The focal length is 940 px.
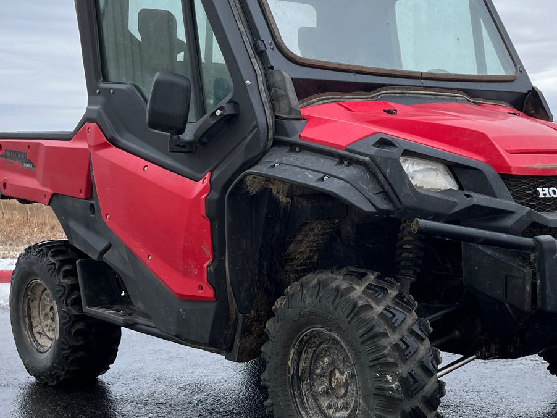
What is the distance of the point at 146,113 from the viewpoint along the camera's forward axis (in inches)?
187

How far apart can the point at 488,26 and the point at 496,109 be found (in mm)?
825

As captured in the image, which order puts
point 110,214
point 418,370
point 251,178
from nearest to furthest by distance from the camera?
point 418,370 → point 251,178 → point 110,214

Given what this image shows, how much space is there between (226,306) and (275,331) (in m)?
0.48

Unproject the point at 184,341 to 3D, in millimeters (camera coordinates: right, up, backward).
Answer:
(-474, -671, -4826)

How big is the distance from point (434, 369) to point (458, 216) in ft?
2.07

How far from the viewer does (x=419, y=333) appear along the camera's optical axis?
3698 millimetres

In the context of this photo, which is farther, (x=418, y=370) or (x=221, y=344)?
(x=221, y=344)

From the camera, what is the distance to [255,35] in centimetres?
442

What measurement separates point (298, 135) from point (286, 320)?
81 cm

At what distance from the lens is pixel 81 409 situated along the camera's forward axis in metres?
5.55

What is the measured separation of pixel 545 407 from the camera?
5226 mm

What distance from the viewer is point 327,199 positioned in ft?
14.0

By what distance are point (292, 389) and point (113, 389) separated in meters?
2.19

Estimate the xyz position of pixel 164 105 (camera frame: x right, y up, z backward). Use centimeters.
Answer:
(-50, 46, -423)

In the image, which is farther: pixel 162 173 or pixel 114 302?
pixel 114 302

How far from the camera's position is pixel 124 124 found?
16.9 feet

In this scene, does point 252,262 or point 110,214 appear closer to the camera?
point 252,262

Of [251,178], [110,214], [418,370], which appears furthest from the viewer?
[110,214]

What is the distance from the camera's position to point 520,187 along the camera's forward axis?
3879 millimetres

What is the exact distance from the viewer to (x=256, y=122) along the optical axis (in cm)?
422

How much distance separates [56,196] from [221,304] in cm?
180

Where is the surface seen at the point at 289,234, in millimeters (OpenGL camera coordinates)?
(56, -123, -4462)
